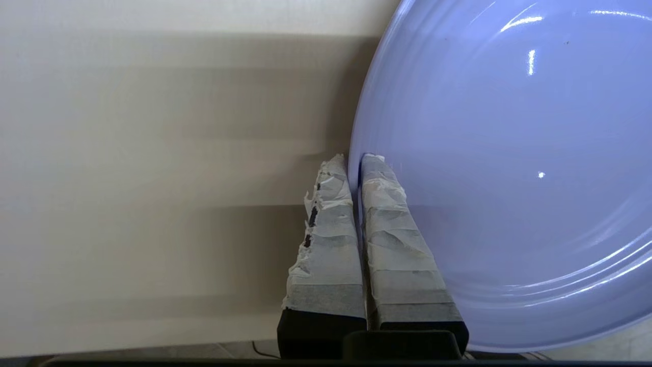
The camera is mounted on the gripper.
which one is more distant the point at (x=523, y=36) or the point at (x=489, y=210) The point at (x=489, y=210)
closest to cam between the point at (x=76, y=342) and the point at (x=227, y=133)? The point at (x=227, y=133)
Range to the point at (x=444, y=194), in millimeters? 164 mm
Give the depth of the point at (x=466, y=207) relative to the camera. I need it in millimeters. 168 mm
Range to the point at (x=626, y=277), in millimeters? 181 mm
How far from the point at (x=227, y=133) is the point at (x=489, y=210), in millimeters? 134 mm
